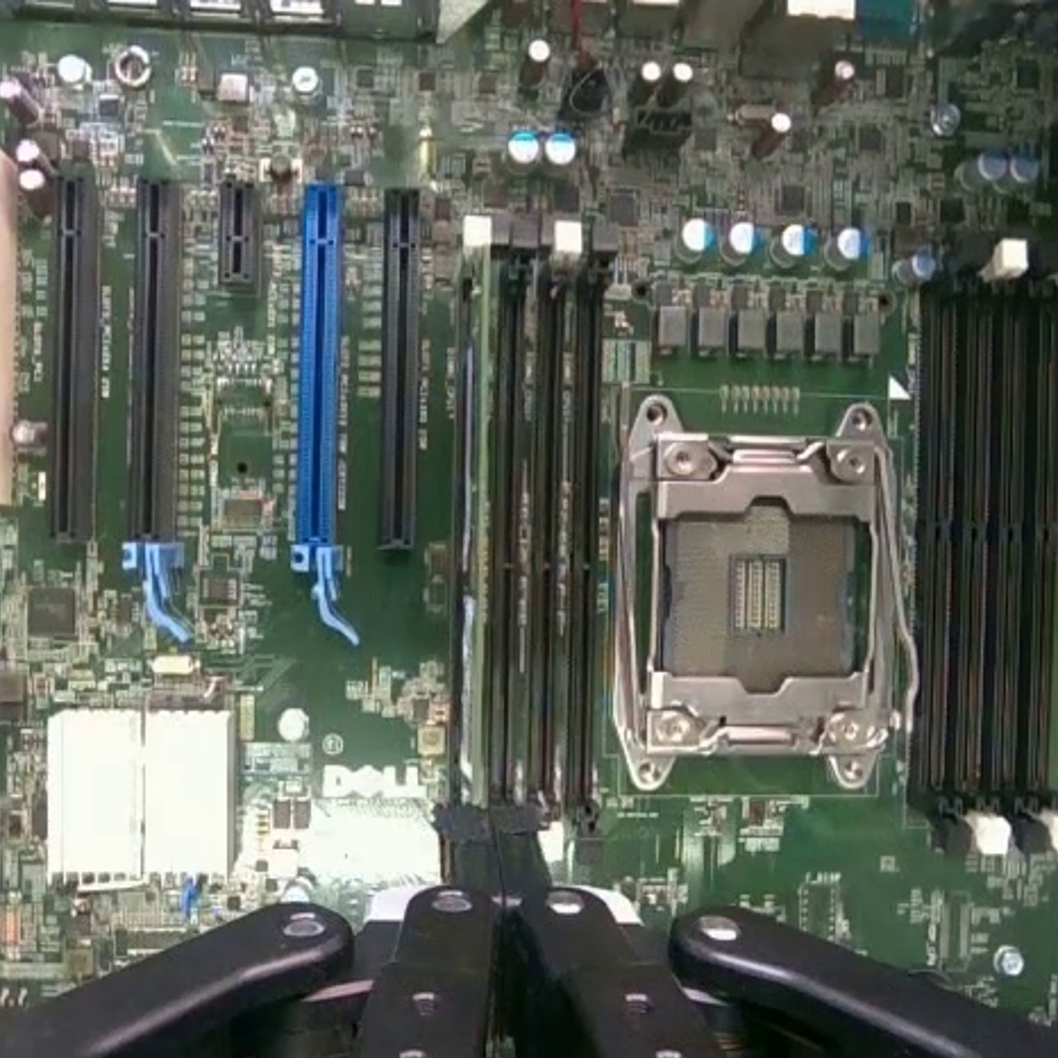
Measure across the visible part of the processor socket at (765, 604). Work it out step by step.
True size ≈ 8.4 cm
Endpoints: (765, 437), (765, 754)
Apparent size = 754 - 437 = 317 px
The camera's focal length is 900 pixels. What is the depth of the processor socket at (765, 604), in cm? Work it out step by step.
Distance from the camera = focal length · true size / apparent size = 900 · 8.4 / 317 = 23.8 cm
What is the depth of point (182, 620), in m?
0.23
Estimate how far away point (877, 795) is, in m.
0.24
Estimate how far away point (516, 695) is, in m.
0.23
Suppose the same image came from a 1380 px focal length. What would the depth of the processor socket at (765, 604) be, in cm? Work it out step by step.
Distance from the camera = focal length · true size / apparent size = 1380 · 8.4 / 317 = 36.6 cm
